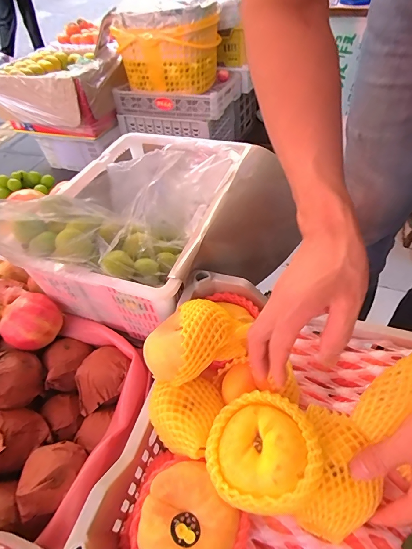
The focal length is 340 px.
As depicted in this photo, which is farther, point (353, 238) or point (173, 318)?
point (173, 318)

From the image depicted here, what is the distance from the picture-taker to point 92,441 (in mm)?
487

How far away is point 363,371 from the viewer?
0.43 meters

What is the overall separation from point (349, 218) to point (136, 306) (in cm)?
30.1

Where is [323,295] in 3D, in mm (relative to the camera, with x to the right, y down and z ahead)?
(99, 18, 282)

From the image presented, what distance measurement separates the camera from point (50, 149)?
166.1cm

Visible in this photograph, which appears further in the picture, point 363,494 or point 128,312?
point 128,312

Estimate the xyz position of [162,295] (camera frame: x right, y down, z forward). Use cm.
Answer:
(-5.3, 2.6, 41.0)

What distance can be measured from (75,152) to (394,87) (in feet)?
4.75

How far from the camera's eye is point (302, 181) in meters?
0.32

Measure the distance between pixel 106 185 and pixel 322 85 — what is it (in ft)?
1.55

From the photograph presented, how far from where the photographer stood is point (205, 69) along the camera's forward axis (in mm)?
1294

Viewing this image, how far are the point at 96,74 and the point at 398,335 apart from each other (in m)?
1.42

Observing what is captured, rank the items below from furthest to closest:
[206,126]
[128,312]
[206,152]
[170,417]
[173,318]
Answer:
1. [206,126]
2. [206,152]
3. [128,312]
4. [173,318]
5. [170,417]

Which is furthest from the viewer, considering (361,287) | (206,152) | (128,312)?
(206,152)

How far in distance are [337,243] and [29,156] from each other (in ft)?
6.74

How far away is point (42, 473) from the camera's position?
1.405 ft

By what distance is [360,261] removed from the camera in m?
0.29

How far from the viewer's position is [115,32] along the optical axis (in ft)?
4.12

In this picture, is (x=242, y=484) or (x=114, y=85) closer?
(x=242, y=484)

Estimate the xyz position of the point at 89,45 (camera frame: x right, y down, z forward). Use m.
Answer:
(-0.543, -1.064, 1.566)

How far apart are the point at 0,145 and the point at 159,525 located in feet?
7.80

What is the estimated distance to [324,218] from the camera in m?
0.30
